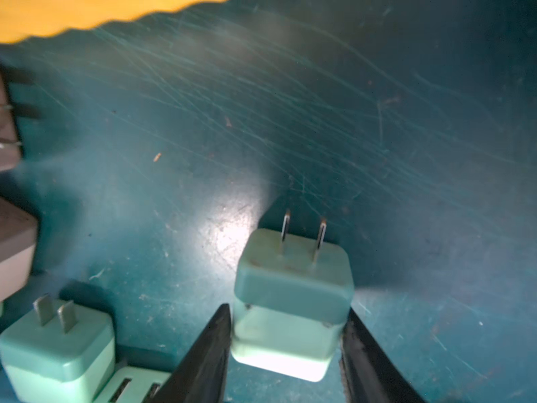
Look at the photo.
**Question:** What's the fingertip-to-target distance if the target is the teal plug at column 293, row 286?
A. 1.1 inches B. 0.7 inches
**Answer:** A

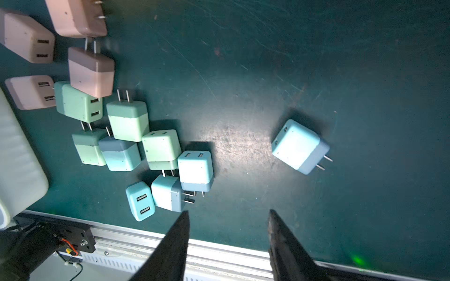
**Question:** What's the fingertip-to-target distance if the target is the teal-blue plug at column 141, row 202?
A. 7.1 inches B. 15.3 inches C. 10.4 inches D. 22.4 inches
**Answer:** A

